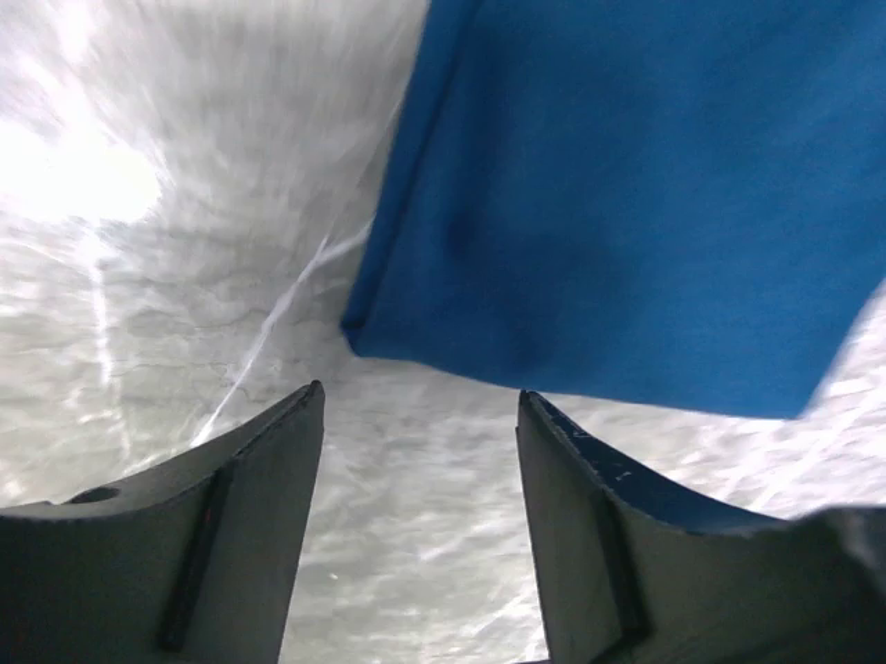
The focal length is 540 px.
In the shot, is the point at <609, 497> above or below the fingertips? Below.
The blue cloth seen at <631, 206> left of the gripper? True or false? False.
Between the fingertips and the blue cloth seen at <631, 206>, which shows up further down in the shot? The fingertips.
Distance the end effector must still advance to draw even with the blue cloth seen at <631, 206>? 63 millimetres.
